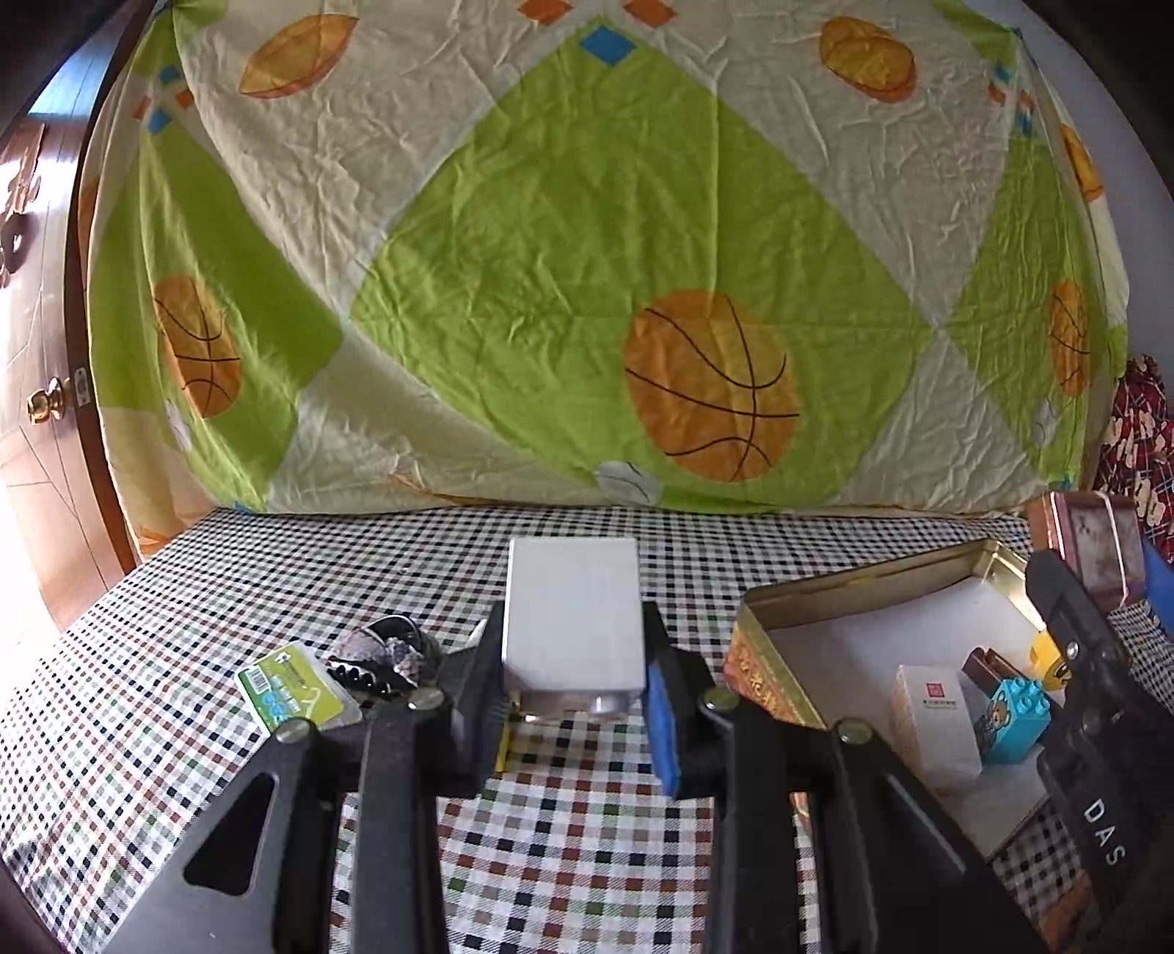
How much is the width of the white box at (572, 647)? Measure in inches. 1.2
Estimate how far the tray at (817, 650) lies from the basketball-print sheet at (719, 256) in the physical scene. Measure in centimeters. 29.5
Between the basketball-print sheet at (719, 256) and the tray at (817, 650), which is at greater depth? basketball-print sheet
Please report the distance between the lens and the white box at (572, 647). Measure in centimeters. 9.5
